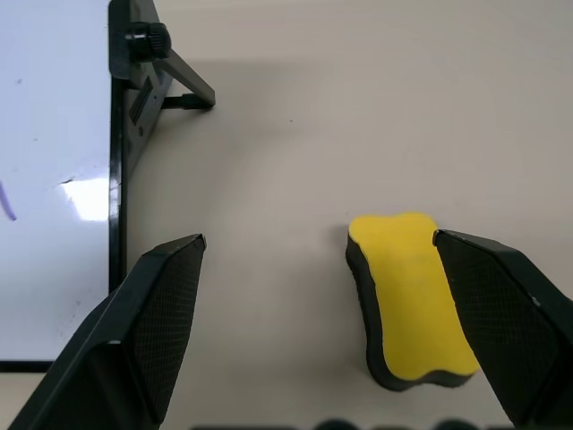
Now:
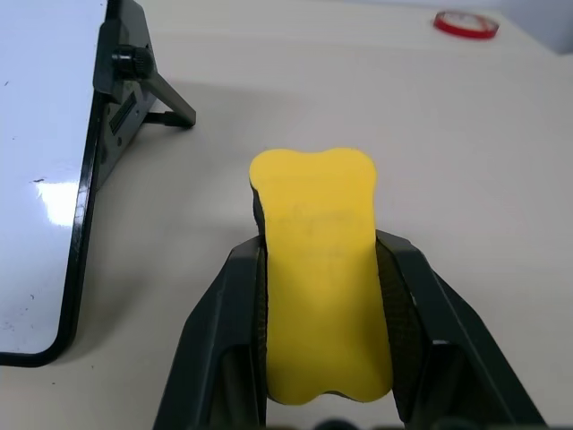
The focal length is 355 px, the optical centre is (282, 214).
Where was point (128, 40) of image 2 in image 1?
[140, 17]
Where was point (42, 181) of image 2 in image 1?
[71, 181]
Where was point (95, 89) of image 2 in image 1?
[112, 75]
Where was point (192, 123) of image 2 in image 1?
[211, 103]
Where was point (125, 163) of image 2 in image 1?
[149, 153]
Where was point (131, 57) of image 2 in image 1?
[146, 35]
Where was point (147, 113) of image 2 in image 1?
[164, 98]
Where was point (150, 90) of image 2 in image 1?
[169, 72]
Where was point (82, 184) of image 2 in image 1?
[113, 181]
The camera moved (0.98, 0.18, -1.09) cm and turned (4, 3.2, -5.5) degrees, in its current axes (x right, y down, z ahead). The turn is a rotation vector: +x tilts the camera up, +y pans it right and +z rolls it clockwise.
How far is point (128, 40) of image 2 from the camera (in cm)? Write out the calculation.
Match in image 1: (140, 17)
Lens distortion: small
Without the rotation = (140, 17) rotated by (-4, -3.2, 5.5) degrees = (141, 31)
Disparity in x = 141 - 128 = 13 px
Pixels from centre = 141 - 282 = -141 px
Depth = (focal length * move right - pixels from centre * move ahead) / disparity = (355 * 0.98 - (-141) * (-1.09)) / 13 = (347.9 - 153.69) / 13 = 194.21 / 13 = 14.9 cm
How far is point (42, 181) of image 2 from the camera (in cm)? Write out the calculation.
Match in image 1: (71, 181)
Lens distortion: small
Without the rotation = (71, 181) rotated by (-4, -3.2, 5.5) degrees = (48, 184)
Disparity in x = 48 - 42 = 6 px, too small to triangulate
Estimated depth: about 13.8 cm
